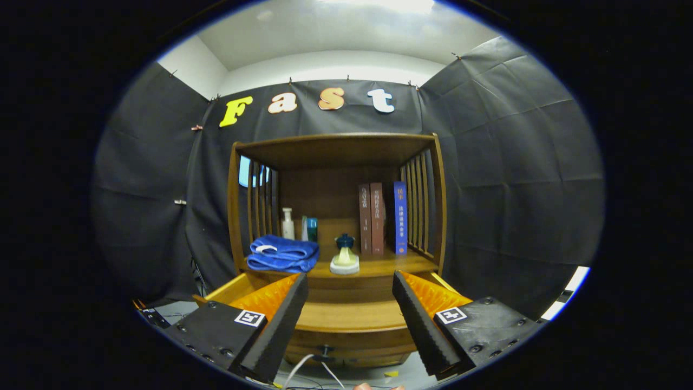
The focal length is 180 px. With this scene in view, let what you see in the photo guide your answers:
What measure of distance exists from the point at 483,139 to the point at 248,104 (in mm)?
1650

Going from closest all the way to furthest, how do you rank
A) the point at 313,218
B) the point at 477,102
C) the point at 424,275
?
the point at 424,275, the point at 313,218, the point at 477,102

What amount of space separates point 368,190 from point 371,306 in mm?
402

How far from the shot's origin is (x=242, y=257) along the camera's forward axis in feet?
1.316

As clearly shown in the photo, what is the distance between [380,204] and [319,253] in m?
0.280

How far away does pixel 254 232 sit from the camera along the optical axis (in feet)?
1.701

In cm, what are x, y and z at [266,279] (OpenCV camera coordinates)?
(-24.3, 25.6, 42.5)

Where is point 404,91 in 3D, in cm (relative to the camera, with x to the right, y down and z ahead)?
(44.8, -106.0, 114.9)

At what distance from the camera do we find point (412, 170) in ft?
1.917

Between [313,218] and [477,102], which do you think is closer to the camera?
[313,218]

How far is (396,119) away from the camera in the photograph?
1130mm

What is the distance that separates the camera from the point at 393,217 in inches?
23.53

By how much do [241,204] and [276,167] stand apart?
0.582 meters

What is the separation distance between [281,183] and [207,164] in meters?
0.844

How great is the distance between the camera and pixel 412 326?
0.074 m

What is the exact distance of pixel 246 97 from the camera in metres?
1.021

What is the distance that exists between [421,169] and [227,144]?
4.205 ft

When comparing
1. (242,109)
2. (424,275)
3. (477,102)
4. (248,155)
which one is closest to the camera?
(424,275)

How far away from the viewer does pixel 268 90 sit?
40.86 inches

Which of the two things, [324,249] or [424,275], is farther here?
[324,249]

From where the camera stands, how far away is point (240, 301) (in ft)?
0.252

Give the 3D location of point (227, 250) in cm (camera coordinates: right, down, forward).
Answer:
(-90.6, 40.7, 103.0)

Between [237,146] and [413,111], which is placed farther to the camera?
[413,111]
